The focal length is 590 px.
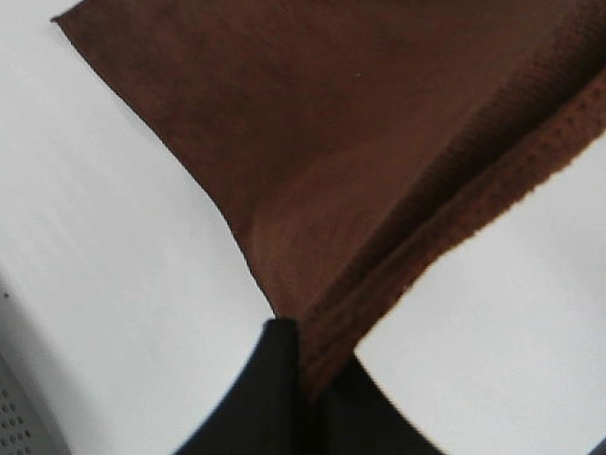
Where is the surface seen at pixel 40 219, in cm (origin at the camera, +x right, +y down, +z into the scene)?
(-20.6, -0.6, 46.7)

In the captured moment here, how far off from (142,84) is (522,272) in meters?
0.324

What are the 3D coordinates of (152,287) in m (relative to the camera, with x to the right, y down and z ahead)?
(-0.115, 0.045, 0.454)

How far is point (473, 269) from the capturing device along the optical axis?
43.8 centimetres

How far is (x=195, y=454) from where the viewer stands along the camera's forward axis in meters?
0.073

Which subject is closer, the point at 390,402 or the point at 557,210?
the point at 390,402

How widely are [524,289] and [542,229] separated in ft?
0.152

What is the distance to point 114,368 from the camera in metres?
0.447

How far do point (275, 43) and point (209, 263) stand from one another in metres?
0.176

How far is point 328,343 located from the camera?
0.104 meters

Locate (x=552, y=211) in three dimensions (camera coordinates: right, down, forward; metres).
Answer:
(0.183, -0.012, 0.440)

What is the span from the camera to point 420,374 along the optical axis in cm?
43.2

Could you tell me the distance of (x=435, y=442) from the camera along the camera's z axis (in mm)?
424

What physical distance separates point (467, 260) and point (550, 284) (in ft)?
0.195

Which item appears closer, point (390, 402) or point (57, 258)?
point (390, 402)

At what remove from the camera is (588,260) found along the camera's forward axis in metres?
0.433

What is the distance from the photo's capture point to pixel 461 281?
438 mm

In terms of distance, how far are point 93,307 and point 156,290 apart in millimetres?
50

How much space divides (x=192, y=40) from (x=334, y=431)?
43.6 cm

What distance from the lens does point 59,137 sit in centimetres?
47.6
